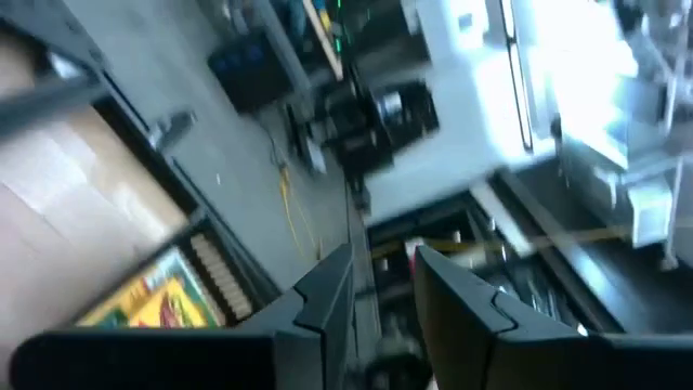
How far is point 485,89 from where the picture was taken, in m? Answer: around 4.184 meters
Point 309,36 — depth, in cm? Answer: around 269.3 centimeters
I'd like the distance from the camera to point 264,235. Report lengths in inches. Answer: around 94.7 inches
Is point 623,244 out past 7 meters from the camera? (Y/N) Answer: N
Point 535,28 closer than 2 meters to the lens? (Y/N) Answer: N
